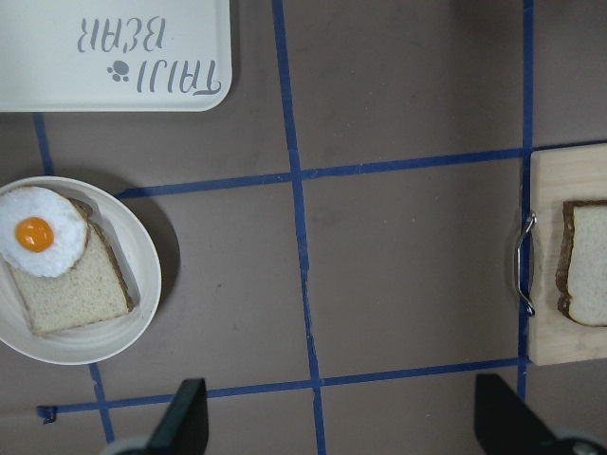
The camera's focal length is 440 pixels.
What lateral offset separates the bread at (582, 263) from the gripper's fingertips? 27 cm right
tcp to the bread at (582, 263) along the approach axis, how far 29 cm
